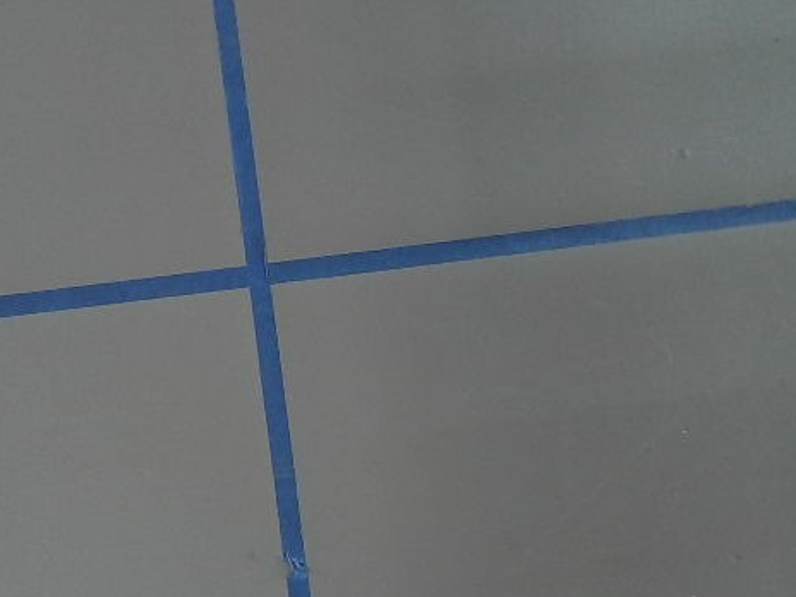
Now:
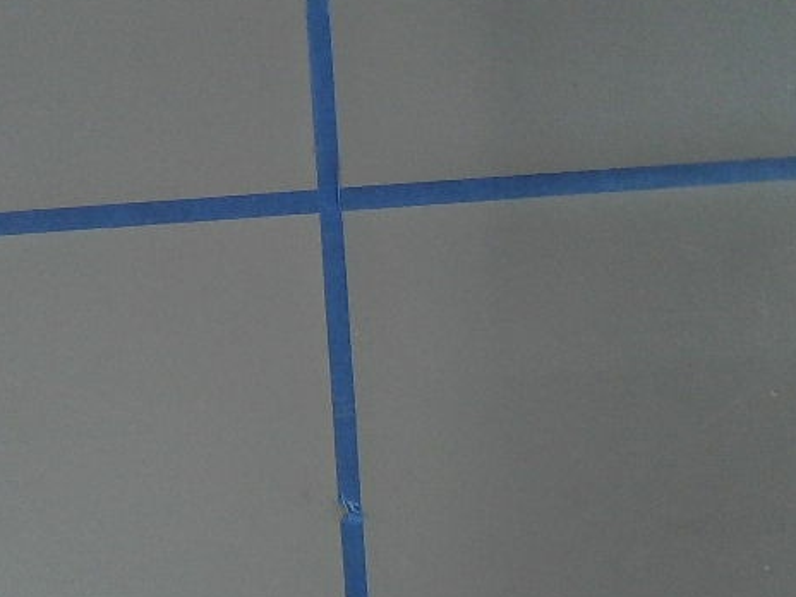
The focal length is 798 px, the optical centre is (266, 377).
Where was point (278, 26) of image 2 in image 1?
[201, 119]
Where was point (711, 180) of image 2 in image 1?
[609, 239]
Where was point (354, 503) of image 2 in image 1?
[298, 560]
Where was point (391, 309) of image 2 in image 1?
[322, 373]
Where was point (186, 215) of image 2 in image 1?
[123, 296]
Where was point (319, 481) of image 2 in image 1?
[265, 540]
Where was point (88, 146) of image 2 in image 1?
[28, 237]
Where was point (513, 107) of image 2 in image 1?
[422, 181]
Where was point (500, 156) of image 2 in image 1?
[413, 227]
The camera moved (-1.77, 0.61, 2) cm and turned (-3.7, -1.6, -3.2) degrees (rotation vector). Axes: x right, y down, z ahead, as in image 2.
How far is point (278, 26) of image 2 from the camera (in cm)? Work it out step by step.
Match in image 1: (201, 119)
Lens distortion: small
With the camera's turn undone = (201, 119) rotated by (3.7, 1.6, 3.2) degrees = (238, 59)
Disparity in x = 238 − 278 = -40 px
Pixels from centre = 238 − 266 = -28 px
Depth = (focal length × move right − pixels from centre × move ahead) / disparity = (798 × (-1.77) − (-28) × 2) / (-40) = (-1412.46 − (-56)) / (-40) = -1356.46 / (-40) = 33.9 cm
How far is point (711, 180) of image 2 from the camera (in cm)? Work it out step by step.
Match in image 1: (609, 239)
Lens distortion: small
With the camera's turn undone = (609, 239) rotated by (3.7, 1.6, 3.2) degrees = (649, 204)
Disparity in x = 649 − 711 = -62 px
Pixels from centre = 649 − 266 = 383 px
Depth = (focal length × move right − pixels from centre × move ahead) / disparity = (798 × (-1.77) − 383 × 2) / (-62) = (-1412.46 − 766) / (-62) = -2178.46 / (-62) = 35.1 cm
